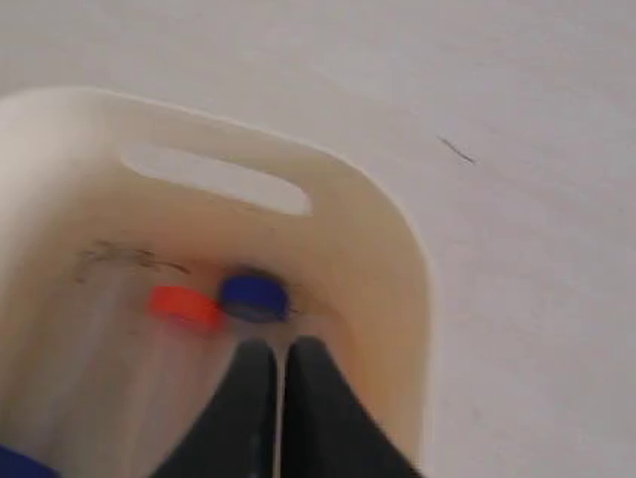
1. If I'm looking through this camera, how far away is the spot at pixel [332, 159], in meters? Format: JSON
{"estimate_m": 0.259}
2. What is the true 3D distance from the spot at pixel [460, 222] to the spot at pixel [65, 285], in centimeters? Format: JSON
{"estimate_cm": 21.1}
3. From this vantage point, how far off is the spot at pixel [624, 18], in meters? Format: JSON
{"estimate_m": 0.475}
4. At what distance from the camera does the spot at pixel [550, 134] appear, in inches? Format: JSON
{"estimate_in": 17.2}
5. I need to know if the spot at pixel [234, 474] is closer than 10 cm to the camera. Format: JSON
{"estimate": true}
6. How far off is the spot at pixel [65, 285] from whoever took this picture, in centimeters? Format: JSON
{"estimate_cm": 36.9}
